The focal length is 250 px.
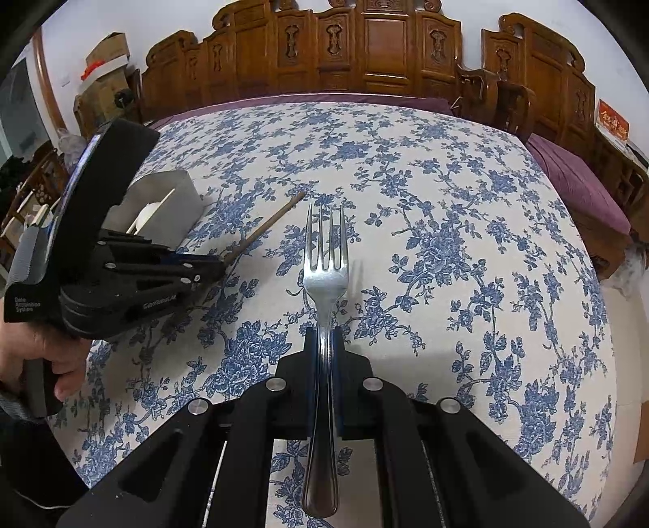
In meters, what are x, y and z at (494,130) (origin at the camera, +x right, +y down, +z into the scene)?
(0.395, -0.331, 0.405)

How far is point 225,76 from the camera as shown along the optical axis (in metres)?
1.026

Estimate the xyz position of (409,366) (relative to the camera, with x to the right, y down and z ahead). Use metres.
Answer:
(0.059, 0.063, 0.157)

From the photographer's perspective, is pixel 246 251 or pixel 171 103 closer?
pixel 246 251

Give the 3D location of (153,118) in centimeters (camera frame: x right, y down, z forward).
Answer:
(-129.7, -118.9, 130.5)

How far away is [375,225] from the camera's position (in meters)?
0.238

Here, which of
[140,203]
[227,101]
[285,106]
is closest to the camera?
[140,203]

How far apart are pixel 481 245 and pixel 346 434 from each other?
22.4 cm

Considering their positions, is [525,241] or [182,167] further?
[182,167]

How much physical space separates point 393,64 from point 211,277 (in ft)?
3.942

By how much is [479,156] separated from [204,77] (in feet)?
5.213

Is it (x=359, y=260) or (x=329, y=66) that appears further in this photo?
(x=329, y=66)

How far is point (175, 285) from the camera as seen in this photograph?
13.0cm

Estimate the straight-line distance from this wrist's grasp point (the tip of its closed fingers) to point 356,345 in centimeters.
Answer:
4.8

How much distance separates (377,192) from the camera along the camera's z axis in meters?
0.270

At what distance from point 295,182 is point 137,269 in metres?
0.220

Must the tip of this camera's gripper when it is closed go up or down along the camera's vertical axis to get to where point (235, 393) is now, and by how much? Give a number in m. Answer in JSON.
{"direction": "down", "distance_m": 0.048}

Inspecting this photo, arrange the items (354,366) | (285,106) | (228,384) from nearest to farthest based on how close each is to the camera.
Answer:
(354,366), (228,384), (285,106)

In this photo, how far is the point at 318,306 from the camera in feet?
0.437

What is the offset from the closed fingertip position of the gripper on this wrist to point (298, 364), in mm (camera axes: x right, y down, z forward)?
(-11, -1, -36)

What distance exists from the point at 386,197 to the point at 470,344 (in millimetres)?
178

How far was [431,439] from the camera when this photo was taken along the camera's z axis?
0.204 ft

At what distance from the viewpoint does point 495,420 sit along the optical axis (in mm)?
122

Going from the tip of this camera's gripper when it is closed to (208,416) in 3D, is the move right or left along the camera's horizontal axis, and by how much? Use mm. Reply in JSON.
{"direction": "left", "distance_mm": 36}

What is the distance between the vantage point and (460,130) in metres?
0.389

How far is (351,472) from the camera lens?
0.118 metres

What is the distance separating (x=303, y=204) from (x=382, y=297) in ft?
0.454
